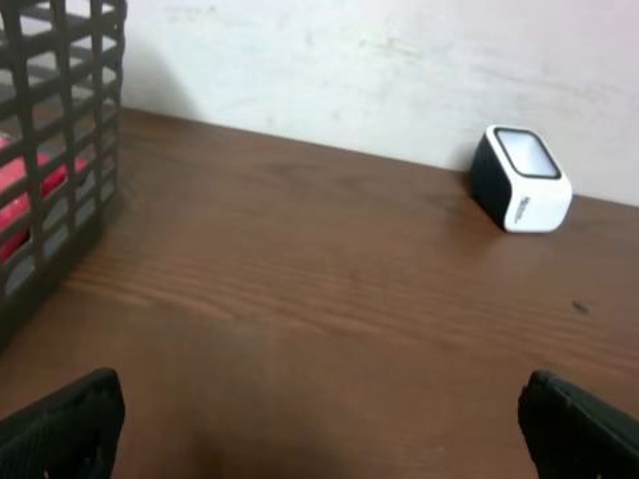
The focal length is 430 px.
### which of the surface at (260, 285) and the surface at (175, 346) does the camera see from farther away
the surface at (260, 285)

### Order the surface at (538, 321) and the surface at (320, 350) by distance to the camera: which is closest?
the surface at (320, 350)

### the surface at (159, 250) vs the surface at (541, 33), which is further away
the surface at (541, 33)

### Compute the depth of the surface at (635, 333) in camera coordinates. (in mm)
395 mm

### What's the spatial distance between the surface at (175, 346) and the surface at (635, 333)? (in mm)
403 mm

### What's the 3D distance the surface at (260, 285) to the surface at (159, 250)? (in mm)
93 mm

